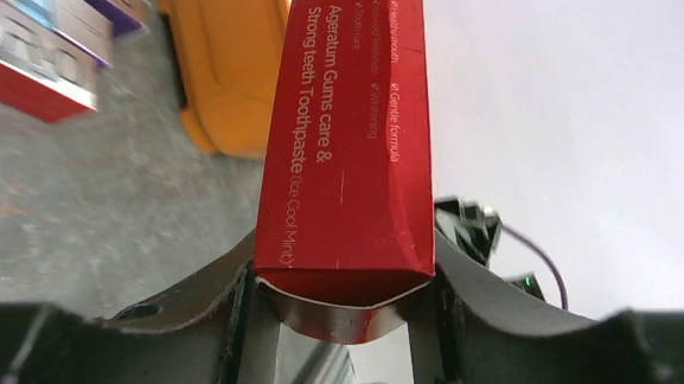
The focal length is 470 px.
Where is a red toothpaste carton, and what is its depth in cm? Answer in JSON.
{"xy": [346, 217], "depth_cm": 10.1}
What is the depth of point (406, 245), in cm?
9.9
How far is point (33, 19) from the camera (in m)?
0.325
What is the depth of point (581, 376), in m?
0.038
